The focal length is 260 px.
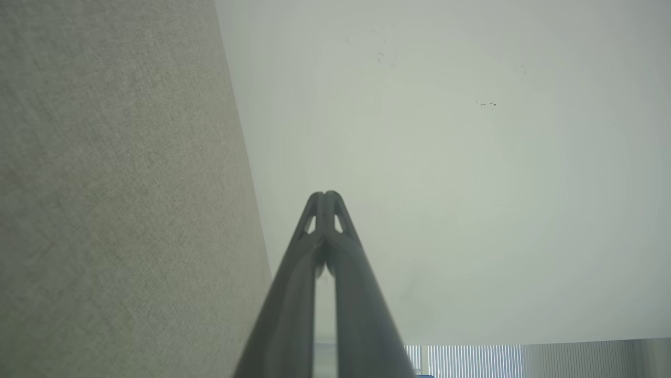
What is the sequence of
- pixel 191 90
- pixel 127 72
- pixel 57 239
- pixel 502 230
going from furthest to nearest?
1. pixel 502 230
2. pixel 191 90
3. pixel 127 72
4. pixel 57 239

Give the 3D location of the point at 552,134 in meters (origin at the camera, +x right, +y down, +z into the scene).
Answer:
(0.515, -0.101, 0.591)

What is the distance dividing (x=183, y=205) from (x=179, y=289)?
75 mm

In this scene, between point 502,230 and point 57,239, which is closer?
point 57,239

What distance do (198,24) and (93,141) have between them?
0.196 m

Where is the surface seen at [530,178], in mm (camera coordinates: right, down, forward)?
(510, 1, 657)

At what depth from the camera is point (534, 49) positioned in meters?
0.500

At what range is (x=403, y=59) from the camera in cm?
53.4

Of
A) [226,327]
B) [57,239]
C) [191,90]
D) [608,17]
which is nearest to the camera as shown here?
[57,239]

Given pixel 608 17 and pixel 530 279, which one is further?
pixel 530 279

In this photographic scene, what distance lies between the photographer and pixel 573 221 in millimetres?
696

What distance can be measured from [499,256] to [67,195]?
0.967 metres

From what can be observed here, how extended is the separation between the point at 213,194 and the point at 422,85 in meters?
0.476

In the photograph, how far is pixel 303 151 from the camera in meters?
0.652

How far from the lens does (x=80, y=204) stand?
0.139 meters

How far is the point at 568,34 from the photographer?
0.478 meters

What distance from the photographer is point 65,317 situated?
5.05 inches

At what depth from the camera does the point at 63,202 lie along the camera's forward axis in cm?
12.9

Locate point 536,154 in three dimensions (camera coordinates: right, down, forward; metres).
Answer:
(0.498, -0.057, 0.621)

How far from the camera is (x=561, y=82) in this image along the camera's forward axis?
52.8 cm

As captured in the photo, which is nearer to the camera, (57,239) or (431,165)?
(57,239)

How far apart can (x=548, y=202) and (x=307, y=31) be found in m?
0.753

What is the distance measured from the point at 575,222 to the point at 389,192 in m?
0.529
